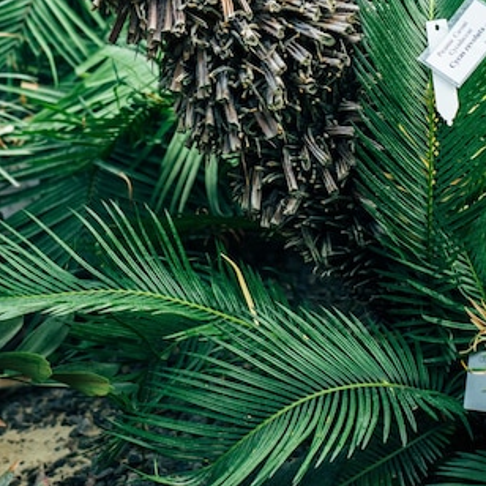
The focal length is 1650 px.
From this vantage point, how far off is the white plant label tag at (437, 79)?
approx. 1.87 metres

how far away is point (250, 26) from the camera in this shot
approx. 1.82 metres

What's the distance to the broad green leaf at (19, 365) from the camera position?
approx. 2.02 metres

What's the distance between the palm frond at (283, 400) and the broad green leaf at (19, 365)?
approx. 0.36 metres

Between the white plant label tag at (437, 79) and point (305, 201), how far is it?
approx. 0.23 metres

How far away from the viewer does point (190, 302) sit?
approx. 1.92 metres

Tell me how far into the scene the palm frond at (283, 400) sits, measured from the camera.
approx. 1.83 metres

